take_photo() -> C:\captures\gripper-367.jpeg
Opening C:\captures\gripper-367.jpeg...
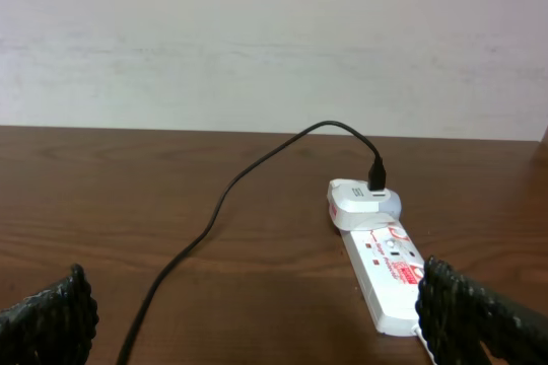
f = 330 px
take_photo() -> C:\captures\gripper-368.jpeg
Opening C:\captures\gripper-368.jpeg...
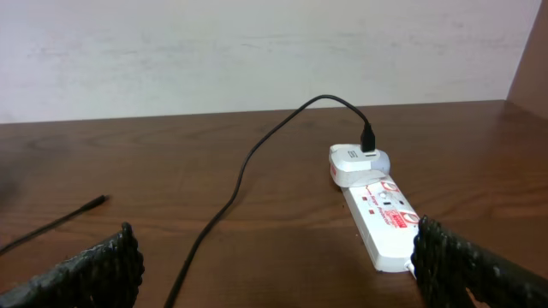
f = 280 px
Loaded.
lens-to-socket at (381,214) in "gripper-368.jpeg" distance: 30 centimetres.
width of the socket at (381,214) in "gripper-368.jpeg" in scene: 6 centimetres.
